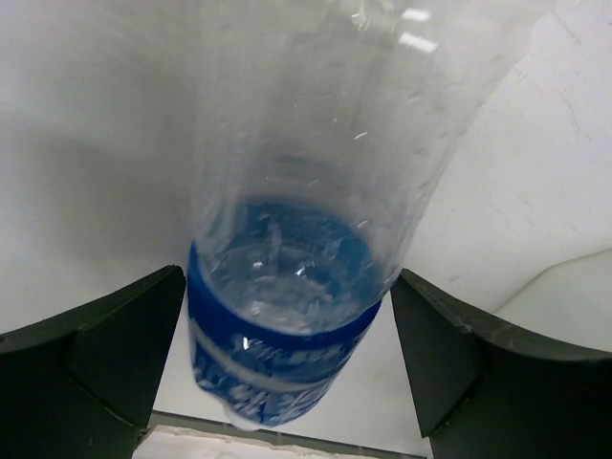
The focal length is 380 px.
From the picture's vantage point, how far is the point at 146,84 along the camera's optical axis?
0.379 feet

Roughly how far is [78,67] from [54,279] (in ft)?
0.34

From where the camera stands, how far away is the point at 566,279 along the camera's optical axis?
7.32 inches

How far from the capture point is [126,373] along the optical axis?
10.3 cm

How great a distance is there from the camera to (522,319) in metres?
0.20

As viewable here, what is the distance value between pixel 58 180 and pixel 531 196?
0.19m

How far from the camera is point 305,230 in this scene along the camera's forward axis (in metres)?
0.14

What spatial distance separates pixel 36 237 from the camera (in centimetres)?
15.2

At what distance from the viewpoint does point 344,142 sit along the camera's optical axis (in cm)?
13.5

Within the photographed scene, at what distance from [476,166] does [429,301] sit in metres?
0.07

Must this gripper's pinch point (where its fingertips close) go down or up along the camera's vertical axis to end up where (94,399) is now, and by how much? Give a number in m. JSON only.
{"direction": "down", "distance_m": 0.022}

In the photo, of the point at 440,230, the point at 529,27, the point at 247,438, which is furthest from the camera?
the point at 247,438

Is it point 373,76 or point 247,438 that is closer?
point 373,76

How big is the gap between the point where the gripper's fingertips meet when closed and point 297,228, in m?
0.02

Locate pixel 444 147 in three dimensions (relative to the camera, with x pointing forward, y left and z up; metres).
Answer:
(0.139, -0.054, 0.032)

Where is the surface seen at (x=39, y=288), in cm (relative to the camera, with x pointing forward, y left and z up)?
(17.2, 12.0, -2.6)

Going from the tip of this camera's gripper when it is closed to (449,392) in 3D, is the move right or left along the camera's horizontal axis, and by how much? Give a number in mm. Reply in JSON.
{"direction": "right", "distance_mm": 42}

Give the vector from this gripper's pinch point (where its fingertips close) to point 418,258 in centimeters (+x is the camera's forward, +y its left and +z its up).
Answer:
(2.9, -6.2, 0.5)

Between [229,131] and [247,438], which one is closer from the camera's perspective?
[229,131]

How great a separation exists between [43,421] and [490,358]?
0.284 ft

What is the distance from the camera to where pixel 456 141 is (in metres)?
0.14

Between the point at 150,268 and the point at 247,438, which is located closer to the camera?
the point at 150,268

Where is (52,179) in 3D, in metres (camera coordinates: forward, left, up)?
(0.135, 0.090, 0.020)

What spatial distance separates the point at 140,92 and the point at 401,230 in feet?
0.38

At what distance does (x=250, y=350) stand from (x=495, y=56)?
0.12m

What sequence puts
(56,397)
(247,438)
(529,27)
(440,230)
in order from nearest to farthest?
(56,397), (529,27), (440,230), (247,438)

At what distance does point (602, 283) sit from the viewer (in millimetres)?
176
